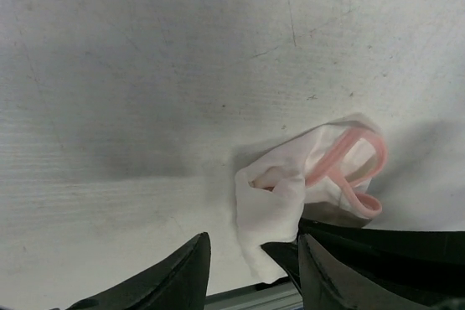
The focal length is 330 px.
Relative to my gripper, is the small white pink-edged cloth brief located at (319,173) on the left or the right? right
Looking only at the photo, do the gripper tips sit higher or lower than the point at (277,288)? higher
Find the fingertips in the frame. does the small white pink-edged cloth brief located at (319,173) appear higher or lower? higher
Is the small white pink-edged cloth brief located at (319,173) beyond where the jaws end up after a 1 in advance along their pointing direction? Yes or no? yes
